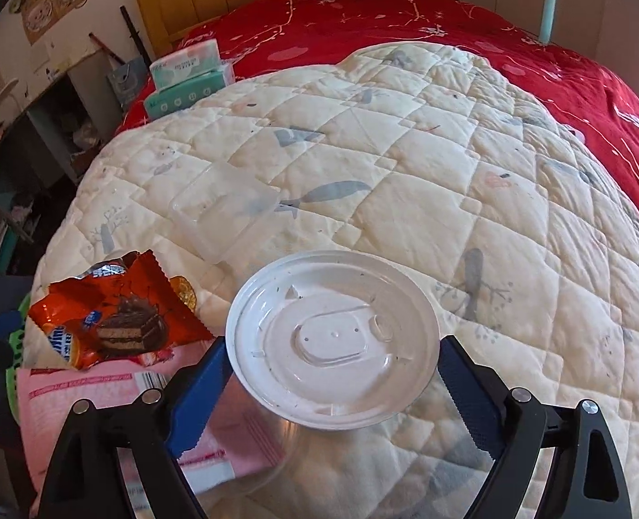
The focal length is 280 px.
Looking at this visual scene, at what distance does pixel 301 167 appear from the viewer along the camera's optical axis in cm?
22.3

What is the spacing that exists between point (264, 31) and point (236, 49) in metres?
0.210

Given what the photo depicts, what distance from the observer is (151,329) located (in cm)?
11.4

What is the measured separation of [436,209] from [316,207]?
0.279ft

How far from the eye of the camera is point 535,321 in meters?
0.128

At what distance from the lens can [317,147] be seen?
23.7 cm

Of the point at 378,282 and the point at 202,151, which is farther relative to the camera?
the point at 202,151

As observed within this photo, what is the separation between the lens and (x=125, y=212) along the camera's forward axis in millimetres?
225

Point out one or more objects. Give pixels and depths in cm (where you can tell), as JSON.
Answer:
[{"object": "pink packet", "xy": [63, 393]}, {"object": "clear plastic lid", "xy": [332, 341]}, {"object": "clear plastic tray", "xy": [219, 214]}, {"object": "cream quilt", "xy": [380, 183], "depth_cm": 20.1}, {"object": "orange snack wrapper", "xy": [109, 314], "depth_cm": 10.6}, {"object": "red bedspread", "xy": [583, 70]}]

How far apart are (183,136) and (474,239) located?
330mm

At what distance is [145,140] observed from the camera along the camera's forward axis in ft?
0.992

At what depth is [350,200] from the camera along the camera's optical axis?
0.195 m

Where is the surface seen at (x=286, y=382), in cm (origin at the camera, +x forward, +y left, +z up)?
(9.8, 1.3, -4.7)

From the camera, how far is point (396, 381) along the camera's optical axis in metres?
0.097

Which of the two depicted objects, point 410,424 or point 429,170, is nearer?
point 410,424

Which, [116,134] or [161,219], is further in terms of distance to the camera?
[116,134]

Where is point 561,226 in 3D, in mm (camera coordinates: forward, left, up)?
(162, -197, 28)

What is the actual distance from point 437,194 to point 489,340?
4.44 inches
